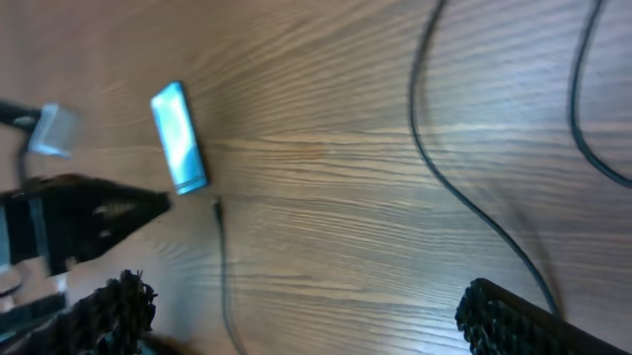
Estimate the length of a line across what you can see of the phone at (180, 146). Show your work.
Real size ≈ 15.6 cm
Edge pixels: (164, 88), (193, 190)
Apparent size = sqrt((193 - 164)^2 + (190 - 88)^2) = 106 px
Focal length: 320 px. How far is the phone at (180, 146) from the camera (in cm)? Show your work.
Depth = focal length * real size / apparent size = 320 * 15.6 / 106 = 47.1 cm
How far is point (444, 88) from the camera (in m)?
0.264
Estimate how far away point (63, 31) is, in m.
0.662
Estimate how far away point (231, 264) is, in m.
0.451
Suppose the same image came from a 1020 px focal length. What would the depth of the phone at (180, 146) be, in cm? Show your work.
Depth = focal length * real size / apparent size = 1020 * 15.6 / 106 = 150.1 cm
